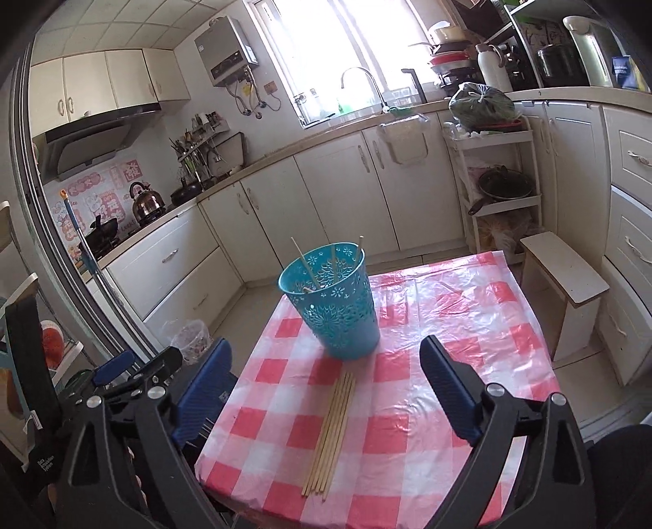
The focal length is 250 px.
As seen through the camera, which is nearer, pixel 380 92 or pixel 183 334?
pixel 183 334

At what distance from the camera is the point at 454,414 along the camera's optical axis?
0.249 ft

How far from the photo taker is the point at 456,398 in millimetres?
78

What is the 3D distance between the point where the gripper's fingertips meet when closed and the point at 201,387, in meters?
0.069

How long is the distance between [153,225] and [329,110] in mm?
1370

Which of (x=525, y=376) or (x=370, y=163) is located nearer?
(x=525, y=376)

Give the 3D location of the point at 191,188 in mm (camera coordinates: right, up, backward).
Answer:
(-963, 607, -1542)

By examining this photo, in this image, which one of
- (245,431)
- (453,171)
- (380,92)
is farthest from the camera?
(380,92)

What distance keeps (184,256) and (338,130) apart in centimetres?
111.4

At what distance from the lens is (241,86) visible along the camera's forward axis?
1.416m

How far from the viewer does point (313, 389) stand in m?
0.370

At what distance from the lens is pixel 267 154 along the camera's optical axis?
5.615 ft

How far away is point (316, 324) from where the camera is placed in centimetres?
35.6

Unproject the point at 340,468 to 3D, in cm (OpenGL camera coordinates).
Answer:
(1.8, -24.0, -23.8)

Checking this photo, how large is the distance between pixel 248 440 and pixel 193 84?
7.864 ft

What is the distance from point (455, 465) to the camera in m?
0.186

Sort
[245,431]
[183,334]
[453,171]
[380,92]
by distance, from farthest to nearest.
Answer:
[380,92]
[183,334]
[453,171]
[245,431]

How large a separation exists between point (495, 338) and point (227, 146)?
204.4 cm

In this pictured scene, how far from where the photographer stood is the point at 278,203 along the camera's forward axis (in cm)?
135.5

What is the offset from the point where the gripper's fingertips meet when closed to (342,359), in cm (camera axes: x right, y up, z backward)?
(2.6, -11.0, -27.4)

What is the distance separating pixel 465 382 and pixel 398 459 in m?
0.231

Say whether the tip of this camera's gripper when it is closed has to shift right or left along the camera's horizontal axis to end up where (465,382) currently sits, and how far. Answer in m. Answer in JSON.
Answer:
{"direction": "right", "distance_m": 0.052}

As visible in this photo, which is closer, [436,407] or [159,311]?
[436,407]

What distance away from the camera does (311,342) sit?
0.470 metres

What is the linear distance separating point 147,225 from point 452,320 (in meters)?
1.525

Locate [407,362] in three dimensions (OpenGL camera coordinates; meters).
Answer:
(0.123, -0.136, -0.349)

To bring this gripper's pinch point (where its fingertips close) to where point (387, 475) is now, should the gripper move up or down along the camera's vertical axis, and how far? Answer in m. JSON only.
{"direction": "down", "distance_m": 0.195}
